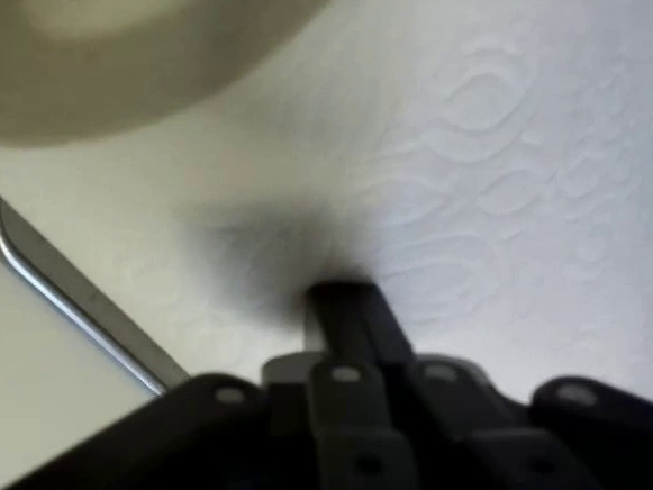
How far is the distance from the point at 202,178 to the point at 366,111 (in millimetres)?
30

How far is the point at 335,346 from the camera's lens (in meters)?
0.142

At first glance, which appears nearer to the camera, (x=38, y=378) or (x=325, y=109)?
(x=325, y=109)

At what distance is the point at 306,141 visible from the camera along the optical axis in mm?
143

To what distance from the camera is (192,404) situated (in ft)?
0.380

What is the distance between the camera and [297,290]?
0.544 ft

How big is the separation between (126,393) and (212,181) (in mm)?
174

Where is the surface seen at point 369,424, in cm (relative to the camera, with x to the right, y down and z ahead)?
(0.5, 2.4, 11.2)

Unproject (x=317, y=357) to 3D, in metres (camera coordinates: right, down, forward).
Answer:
(-0.002, 0.019, 0.143)

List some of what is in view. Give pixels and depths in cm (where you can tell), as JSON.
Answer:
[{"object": "metal holder", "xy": [76, 310], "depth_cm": 26.3}, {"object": "paper", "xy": [510, 124]}]

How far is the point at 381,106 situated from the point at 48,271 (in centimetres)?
14.6

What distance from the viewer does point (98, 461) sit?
101 millimetres

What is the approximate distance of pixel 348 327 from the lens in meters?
0.149

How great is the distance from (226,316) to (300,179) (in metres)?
0.037

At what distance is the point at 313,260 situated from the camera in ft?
0.528

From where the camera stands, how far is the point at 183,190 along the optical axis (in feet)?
0.470
